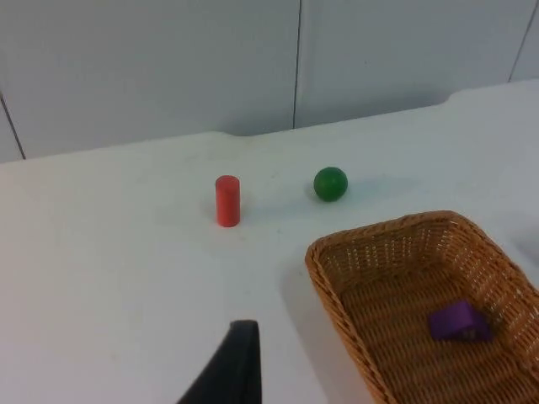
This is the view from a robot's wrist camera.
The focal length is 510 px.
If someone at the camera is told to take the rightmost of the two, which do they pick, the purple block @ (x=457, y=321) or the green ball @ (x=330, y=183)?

the purple block

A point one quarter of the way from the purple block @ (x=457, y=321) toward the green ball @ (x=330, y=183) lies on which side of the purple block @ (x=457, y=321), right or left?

left

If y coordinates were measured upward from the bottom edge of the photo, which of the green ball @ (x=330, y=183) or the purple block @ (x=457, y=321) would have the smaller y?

the purple block

